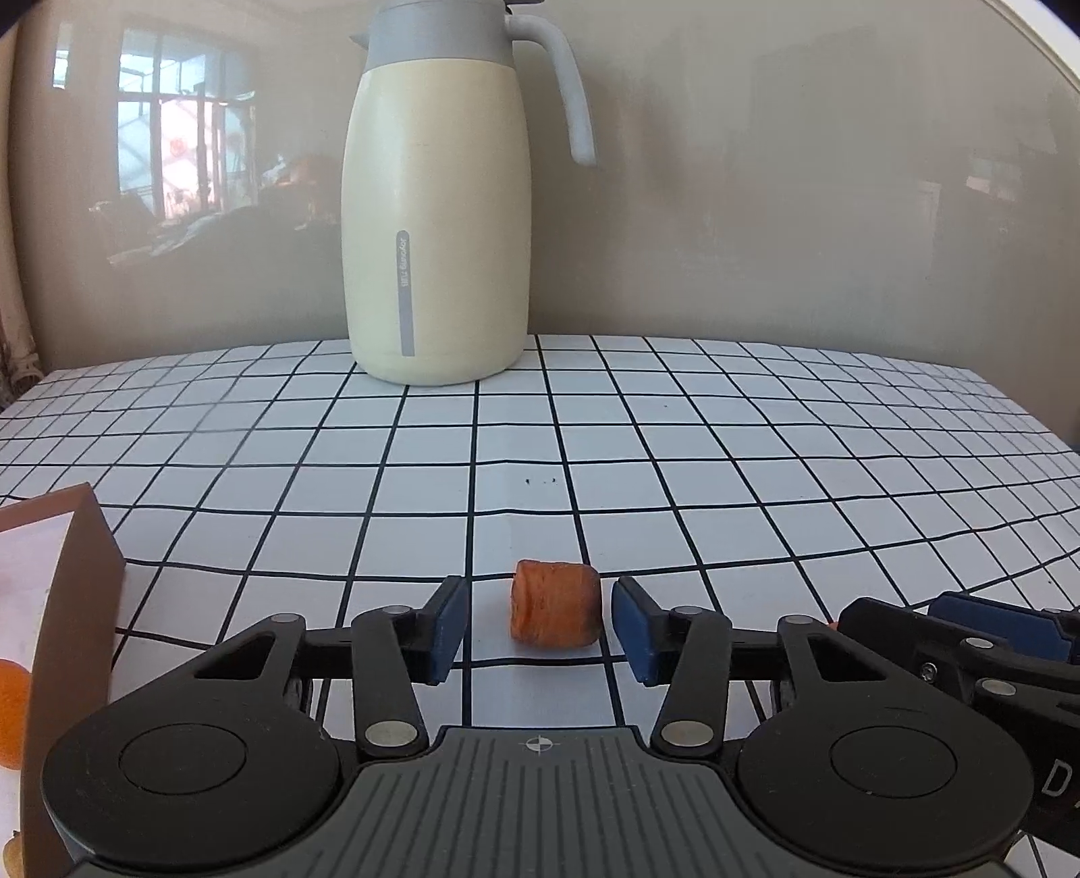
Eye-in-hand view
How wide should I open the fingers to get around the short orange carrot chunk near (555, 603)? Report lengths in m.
0.028 m
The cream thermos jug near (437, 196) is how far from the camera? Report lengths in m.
0.262 m
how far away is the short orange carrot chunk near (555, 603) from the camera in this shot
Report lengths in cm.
14.8 cm
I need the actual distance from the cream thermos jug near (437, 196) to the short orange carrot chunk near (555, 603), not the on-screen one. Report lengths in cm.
23.8 cm
